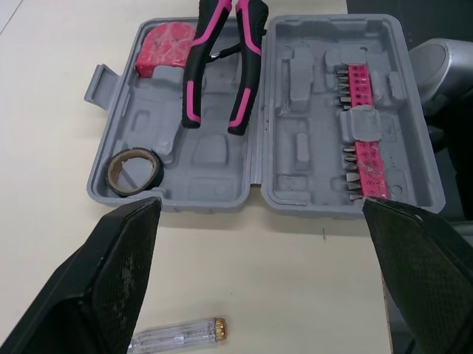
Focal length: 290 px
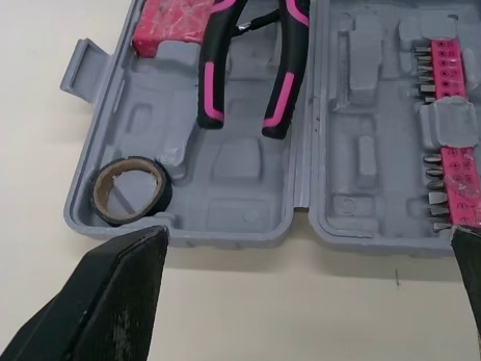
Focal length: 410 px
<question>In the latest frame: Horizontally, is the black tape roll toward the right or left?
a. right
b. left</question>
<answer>b.</answer>
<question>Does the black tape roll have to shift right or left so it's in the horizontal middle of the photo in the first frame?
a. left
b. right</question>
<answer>b.</answer>
